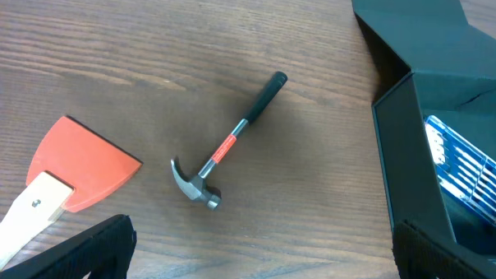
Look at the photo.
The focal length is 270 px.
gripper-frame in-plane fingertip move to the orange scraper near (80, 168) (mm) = 178 left / 68 down
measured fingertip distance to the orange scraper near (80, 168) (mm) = 241
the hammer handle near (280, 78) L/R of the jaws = right
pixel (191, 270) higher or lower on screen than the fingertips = lower
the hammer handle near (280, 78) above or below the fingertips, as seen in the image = above
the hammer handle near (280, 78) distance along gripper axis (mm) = 261
